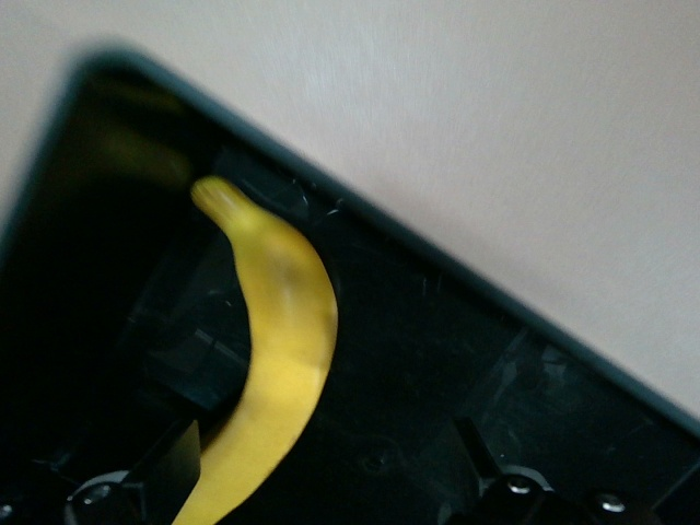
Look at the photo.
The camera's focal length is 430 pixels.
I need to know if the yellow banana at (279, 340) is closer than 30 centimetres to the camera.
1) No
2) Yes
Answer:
2)
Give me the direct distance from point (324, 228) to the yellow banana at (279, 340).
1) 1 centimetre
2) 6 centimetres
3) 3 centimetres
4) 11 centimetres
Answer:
2)
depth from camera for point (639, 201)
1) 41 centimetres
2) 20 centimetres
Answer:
2)
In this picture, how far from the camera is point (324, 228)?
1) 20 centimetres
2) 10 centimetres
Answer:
1)
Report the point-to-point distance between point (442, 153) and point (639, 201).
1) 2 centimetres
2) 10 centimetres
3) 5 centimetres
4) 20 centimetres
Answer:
2)
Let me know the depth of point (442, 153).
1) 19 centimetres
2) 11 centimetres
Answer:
1)
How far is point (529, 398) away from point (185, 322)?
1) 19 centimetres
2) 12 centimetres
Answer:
1)
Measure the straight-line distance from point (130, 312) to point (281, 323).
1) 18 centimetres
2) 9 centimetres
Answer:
2)
